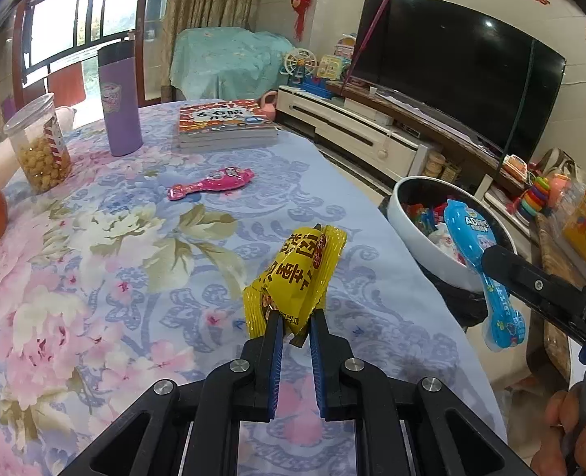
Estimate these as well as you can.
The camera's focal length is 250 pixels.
The distance from the camera to the floral blue-and-pink tablecloth seen at 88,260 is 8 inches.
As for the pink spoon-shaped packet seen at 211,183 and the surface at 292,316, the farther away is the pink spoon-shaped packet seen at 211,183.
Of the purple tumbler seen at 119,105 and the surface at 423,307, the one nearer the lens is the surface at 423,307.
Along the camera's viewing axis, the surface at 173,293 is 8 inches out.
Of the surface at 236,56 and the surface at 210,207, the one sitting further away is the surface at 236,56.
The distance from the camera to the surface at 431,94 is 44 inches.
The range from the camera to the surface at 194,205 is 11 inches.
Taking depth into account, the floral blue-and-pink tablecloth seen at 88,260 and the pink spoon-shaped packet seen at 211,183 are 7 inches apart.
